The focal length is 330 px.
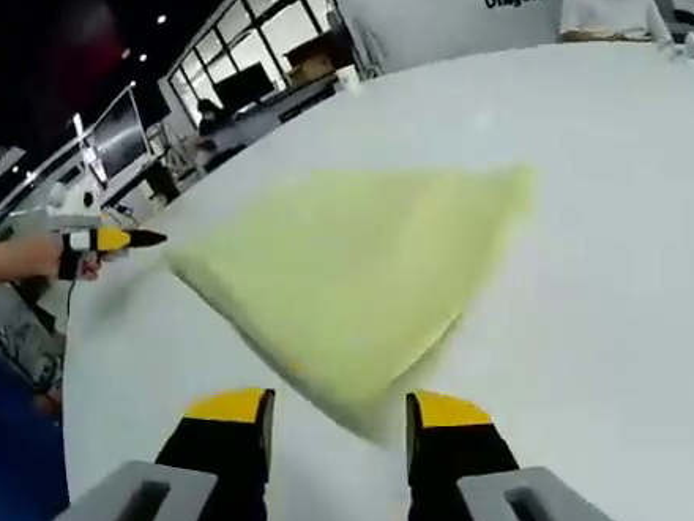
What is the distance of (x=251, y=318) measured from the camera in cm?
24.4

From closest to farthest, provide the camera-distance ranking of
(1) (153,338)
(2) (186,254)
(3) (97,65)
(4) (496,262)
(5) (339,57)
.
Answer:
1. (4) (496,262)
2. (1) (153,338)
3. (2) (186,254)
4. (3) (97,65)
5. (5) (339,57)

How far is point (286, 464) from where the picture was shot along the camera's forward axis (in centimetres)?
13.7

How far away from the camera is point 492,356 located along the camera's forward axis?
0.144m

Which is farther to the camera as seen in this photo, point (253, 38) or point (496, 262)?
point (253, 38)

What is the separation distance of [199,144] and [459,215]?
11.618 ft

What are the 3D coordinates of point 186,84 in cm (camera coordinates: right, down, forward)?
(-310.2, -340.1, 526.4)

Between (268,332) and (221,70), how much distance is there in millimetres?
5884

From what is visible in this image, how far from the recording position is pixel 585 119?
27.4cm

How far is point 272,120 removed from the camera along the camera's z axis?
7.409ft

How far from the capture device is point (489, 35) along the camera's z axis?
1965 millimetres

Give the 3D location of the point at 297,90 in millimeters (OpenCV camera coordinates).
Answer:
(-376, -1311, 2317)

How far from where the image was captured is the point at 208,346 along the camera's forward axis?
23.7 centimetres

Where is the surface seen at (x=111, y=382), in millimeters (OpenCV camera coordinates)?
(-224, 123, 246)

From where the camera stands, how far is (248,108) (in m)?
2.824

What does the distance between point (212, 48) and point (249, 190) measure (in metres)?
5.580

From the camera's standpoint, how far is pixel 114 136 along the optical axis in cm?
83.3

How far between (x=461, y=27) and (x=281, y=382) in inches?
110.70

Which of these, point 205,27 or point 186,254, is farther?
point 205,27

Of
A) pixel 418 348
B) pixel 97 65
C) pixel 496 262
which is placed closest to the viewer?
pixel 418 348

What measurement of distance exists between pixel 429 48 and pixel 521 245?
9.043ft

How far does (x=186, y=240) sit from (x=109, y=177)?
793mm

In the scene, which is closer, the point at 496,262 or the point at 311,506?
the point at 311,506
